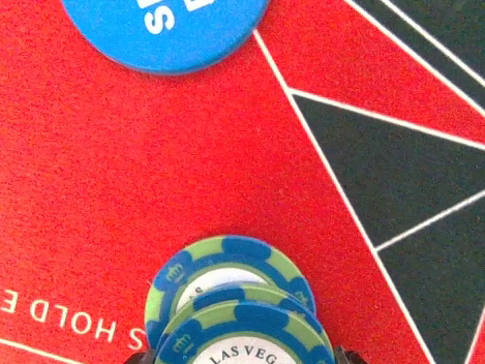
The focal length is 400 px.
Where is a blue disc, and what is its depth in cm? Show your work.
Pixel: (154, 27)
Endpoints: (77, 27), (254, 27)
Size in the image = 254 - 77 = 177 px
True size ≈ 3.9 cm
Distance from the camera = focal length × true size / size in the image = 400 × 3.9 / 177 = 8.8 cm
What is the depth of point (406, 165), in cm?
9.2
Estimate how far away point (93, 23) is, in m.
0.088
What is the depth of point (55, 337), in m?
0.099
